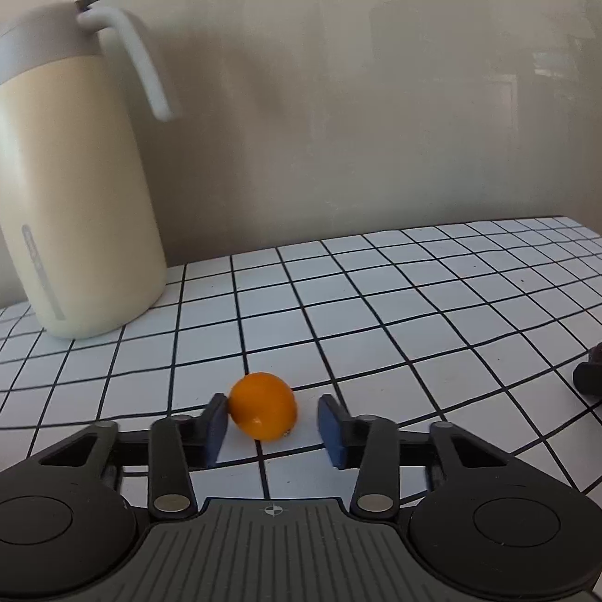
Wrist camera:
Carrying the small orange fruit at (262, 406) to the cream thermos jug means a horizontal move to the left in the frame.
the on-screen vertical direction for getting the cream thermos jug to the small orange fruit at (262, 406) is down
